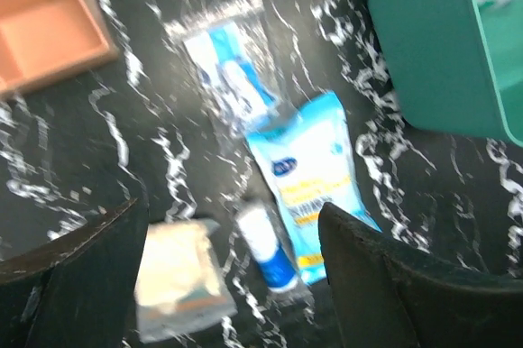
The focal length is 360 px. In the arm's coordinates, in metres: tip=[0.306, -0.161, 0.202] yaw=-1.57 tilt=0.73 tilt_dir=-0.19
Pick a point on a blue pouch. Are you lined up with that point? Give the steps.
Blue pouch: pixel (305, 160)
Where the gripper would land if lowered straight down: (200, 146)
Error right in the picture ~ 0.091 m
Error up in the picture ~ -0.010 m
Picture right, in the arm's axes = (cos(yaw), sin(yaw)) = (cos(-1.57), sin(-1.57)) = (0.001, -1.000)
Picture up, in the arm's axes = (-sin(yaw), cos(yaw)) = (1.000, 0.001)
Move = error right * picture right + error up * picture up = 0.091 * (0.001, -1.000) + (-0.010) * (1.000, 0.001) = (-0.010, -0.091) m
New position = tip + move = (0.306, -0.161) + (-0.010, -0.091) = (0.296, -0.252) m
Length of the move = sqrt((-0.010)**2 + (-0.091)**2) = 0.092 m
Lined up (within 0.02 m)? 0.092 >= 0.02, so no
